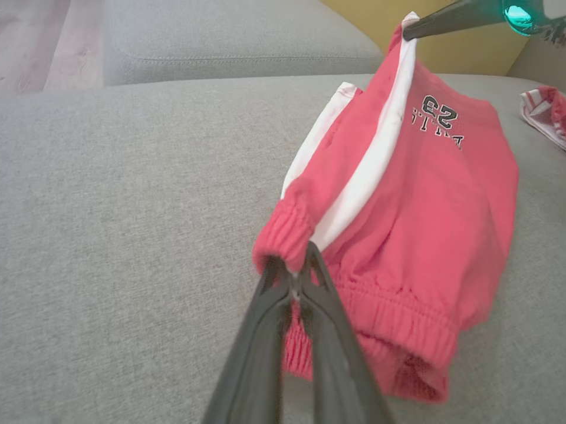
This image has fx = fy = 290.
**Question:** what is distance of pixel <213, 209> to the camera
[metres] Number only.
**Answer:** 0.201

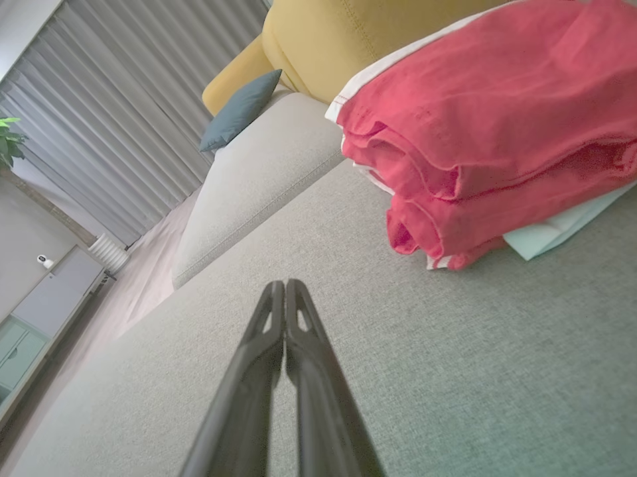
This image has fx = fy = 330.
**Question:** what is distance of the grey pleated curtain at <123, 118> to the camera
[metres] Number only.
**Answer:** 3.314

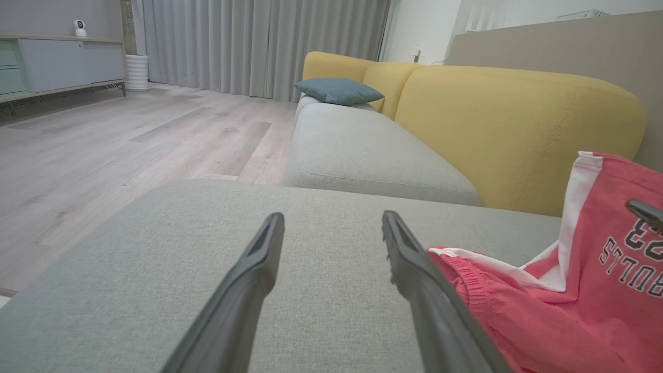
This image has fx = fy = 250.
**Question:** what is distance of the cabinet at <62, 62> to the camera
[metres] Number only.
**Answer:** 1.660

